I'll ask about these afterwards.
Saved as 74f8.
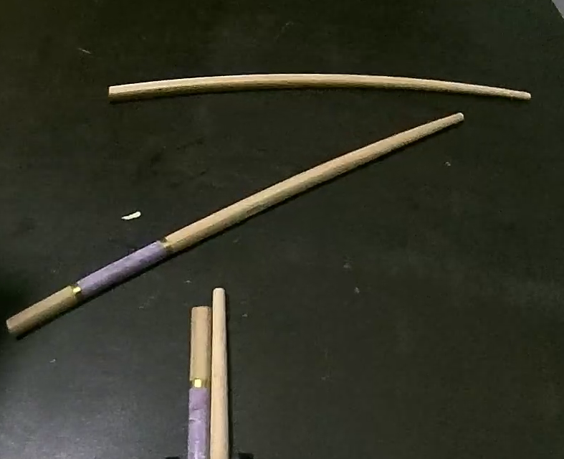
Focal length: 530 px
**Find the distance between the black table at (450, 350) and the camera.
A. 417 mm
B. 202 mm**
B

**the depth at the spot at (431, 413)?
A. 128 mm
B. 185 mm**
B

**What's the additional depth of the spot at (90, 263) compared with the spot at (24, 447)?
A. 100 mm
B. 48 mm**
B

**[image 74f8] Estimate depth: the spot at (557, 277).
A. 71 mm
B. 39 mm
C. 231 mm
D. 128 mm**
C

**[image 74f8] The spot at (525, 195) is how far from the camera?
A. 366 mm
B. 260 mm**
B

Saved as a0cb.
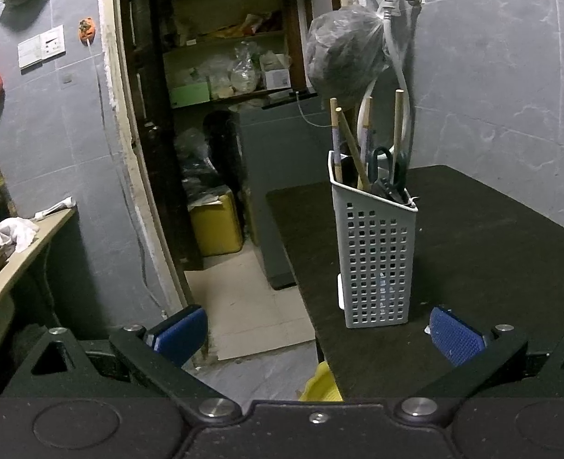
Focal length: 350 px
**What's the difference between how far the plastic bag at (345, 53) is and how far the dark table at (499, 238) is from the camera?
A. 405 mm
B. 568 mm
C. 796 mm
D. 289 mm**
D

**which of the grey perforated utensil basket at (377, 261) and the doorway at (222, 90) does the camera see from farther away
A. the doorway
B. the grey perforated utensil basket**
A

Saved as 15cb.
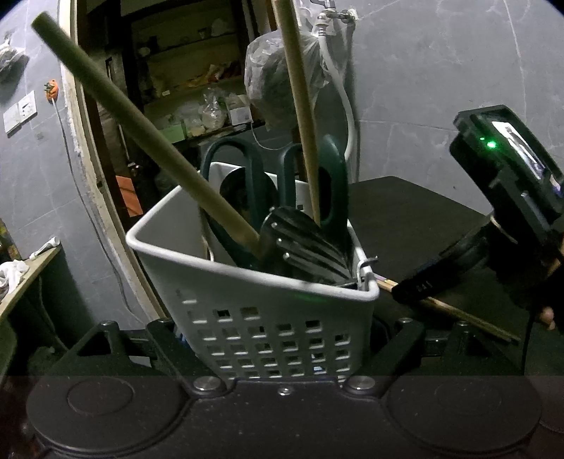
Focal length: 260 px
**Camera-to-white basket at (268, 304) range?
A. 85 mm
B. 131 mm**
A

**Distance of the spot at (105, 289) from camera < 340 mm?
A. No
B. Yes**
A

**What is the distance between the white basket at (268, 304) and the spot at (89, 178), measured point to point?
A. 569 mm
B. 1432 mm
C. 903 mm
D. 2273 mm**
C

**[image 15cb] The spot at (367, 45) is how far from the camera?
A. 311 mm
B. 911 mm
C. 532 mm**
C

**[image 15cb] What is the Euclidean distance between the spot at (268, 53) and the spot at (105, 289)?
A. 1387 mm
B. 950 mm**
B

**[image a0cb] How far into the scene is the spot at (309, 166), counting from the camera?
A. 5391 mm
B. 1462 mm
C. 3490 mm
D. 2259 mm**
B

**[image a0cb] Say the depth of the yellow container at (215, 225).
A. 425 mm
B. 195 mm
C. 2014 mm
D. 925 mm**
C

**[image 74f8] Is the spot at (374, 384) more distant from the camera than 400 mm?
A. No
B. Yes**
A

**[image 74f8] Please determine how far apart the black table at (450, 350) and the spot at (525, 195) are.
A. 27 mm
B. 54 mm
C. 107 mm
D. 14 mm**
C

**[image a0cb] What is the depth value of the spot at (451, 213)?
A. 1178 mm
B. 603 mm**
B

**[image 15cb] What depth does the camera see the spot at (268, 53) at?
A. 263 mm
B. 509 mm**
B

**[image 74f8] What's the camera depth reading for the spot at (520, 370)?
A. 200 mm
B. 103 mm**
A

